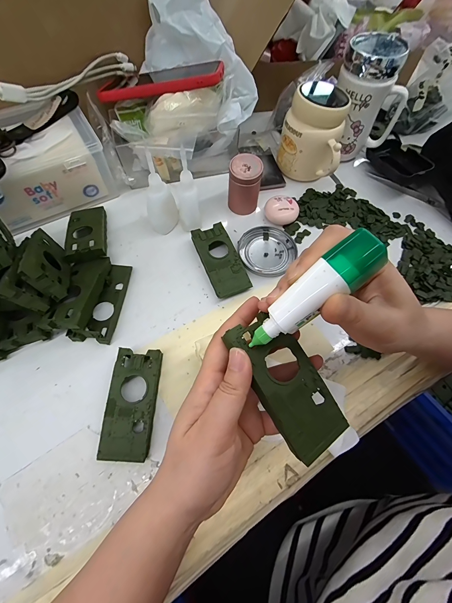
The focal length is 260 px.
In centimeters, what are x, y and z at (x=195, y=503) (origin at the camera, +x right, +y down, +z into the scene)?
(-1.8, 12.1, 15.8)

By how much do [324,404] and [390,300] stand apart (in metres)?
0.088

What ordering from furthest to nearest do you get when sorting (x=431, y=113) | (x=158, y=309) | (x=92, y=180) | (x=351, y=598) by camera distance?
(x=431, y=113)
(x=92, y=180)
(x=158, y=309)
(x=351, y=598)

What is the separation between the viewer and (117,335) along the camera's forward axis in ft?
1.018

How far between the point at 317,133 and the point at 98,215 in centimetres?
32.1

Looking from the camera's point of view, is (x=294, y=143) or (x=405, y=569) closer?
(x=405, y=569)

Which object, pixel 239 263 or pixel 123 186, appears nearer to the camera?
pixel 239 263

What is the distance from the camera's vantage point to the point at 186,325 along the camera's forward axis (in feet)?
1.042

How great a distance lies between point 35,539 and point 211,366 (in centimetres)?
22.6

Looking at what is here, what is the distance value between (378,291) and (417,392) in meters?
0.194

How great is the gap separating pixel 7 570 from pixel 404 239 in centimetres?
56.6

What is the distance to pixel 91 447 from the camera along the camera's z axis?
0.259 m

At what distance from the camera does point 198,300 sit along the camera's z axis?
1.093 feet

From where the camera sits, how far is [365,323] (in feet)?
0.541

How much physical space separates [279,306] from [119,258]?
0.873 ft

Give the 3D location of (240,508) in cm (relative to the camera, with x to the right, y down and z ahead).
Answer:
(1.3, 19.1, 24.2)

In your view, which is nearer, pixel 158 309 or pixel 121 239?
pixel 158 309

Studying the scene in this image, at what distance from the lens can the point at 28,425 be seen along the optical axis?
269 millimetres

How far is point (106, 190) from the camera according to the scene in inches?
15.38

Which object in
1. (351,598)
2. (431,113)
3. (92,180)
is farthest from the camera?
(431,113)

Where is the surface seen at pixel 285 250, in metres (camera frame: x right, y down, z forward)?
(0.083, -0.072, 0.368)

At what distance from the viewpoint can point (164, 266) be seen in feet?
1.150

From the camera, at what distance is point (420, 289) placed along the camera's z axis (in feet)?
1.108
